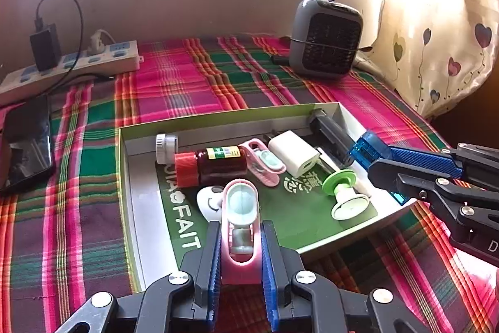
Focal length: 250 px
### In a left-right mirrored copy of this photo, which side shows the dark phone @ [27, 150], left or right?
right

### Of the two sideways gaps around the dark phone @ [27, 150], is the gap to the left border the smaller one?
yes

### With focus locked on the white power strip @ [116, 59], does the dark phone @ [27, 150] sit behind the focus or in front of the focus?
in front of the focus

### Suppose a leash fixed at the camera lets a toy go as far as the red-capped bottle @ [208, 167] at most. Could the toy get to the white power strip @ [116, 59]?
no

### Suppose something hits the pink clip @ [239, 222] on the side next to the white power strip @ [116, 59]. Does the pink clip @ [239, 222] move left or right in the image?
right

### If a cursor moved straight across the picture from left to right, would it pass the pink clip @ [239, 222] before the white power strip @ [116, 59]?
no

